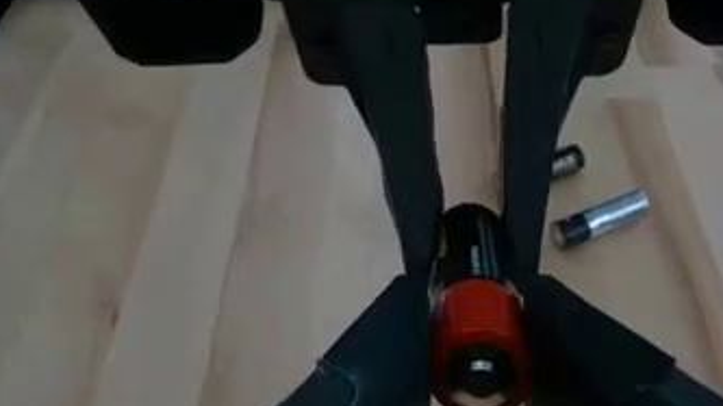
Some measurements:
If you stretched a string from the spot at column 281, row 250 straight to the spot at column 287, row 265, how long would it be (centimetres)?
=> 1.0 centimetres
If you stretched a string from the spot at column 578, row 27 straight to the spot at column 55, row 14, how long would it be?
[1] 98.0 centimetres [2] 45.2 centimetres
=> [2]
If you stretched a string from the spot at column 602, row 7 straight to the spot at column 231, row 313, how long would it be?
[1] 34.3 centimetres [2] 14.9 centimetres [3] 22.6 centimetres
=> [3]
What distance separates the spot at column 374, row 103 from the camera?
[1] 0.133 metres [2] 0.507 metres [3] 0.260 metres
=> [1]
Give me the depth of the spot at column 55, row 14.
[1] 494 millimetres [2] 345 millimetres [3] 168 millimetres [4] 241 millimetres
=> [1]
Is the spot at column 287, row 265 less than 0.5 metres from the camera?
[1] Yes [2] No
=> [1]
